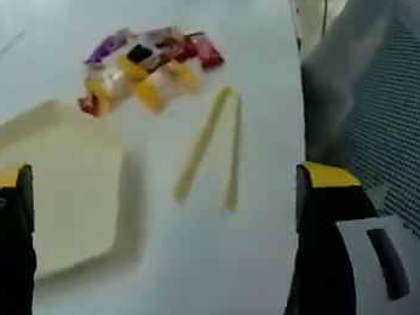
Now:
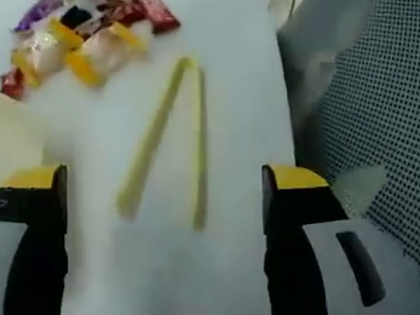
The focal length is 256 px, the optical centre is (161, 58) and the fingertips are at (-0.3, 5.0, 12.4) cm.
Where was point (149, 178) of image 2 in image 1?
[196, 175]
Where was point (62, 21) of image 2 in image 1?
[128, 57]
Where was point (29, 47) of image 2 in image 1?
[102, 77]
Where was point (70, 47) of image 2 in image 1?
[136, 78]
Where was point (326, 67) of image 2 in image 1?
[341, 93]
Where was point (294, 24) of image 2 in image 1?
[317, 57]
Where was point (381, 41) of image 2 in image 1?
[385, 73]
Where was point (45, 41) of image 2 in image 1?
[115, 73]
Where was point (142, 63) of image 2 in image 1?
[194, 92]
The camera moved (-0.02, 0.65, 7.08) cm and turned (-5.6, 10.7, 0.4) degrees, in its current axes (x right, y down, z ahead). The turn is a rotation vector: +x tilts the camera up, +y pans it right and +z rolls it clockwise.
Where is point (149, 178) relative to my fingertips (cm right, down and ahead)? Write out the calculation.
Match in image 1: (196, 175)
Lens distortion: too large to triangulate
Depth ≈ 16.2 cm
Right of the camera ≈ -0.9 cm
Down from the camera ≈ 8.2 cm
Offset = (right, down, depth) − fingertips = (-0.9, 8.2, 16.2) − (-0.3, 5.0, 12.4) = (-0.6, 3.2, 3.8) cm
Between the fingers? no
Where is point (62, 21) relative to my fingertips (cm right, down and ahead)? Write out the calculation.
Match in image 1: (128, 57)
Lens distortion: too large to triangulate
Depth ≈ 27.1 cm
Right of the camera ≈ -11.2 cm
Down from the camera ≈ -4.1 cm
Offset = (right, down, depth) − fingertips = (-11.2, -4.1, 27.1) − (-0.3, 5.0, 12.4) = (-10.9, -9.1, 14.7) cm
Between the fingers? no
